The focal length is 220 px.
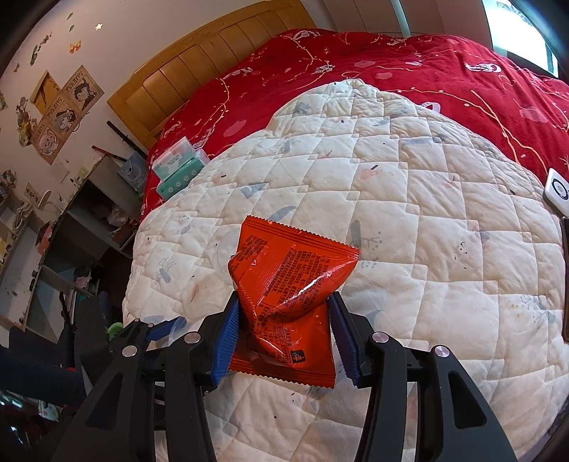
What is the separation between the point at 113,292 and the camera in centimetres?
148.2

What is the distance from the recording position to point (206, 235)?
1.156 ft

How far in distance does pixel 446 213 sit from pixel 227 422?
0.328m

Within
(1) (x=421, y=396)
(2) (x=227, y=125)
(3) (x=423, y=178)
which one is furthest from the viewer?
(2) (x=227, y=125)

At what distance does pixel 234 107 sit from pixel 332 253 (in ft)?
3.020

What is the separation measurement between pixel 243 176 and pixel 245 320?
33.5cm

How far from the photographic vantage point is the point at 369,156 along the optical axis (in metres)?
0.297

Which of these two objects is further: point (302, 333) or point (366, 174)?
point (366, 174)

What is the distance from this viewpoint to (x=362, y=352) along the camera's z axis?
2.77 inches

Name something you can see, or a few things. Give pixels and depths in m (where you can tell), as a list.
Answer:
- orange snack wrapper (288, 284): 0.115 m
- quilt (426, 214): 0.207 m
- red blanket (409, 64)
- wooden headboard (213, 46)

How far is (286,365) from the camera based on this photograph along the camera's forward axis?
97 millimetres

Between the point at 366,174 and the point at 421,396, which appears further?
the point at 366,174

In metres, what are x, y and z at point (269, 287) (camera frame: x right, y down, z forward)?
(-0.008, 0.024, 0.115)

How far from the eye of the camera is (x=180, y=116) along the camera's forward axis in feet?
3.741

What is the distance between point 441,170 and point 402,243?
13.4 centimetres

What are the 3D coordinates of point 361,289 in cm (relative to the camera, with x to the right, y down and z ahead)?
(7.3, 4.5, 19.4)

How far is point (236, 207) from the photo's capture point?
1.163ft

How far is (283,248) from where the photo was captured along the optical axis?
0.133 metres
